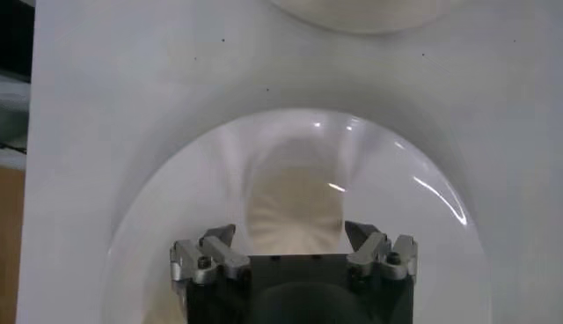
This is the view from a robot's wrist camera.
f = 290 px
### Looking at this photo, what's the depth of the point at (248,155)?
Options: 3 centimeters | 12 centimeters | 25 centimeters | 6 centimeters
25 centimeters

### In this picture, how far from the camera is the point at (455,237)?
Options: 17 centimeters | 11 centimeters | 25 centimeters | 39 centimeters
25 centimeters

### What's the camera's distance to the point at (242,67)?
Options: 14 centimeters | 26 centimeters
26 centimeters

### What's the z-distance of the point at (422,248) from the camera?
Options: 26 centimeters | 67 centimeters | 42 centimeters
26 centimeters

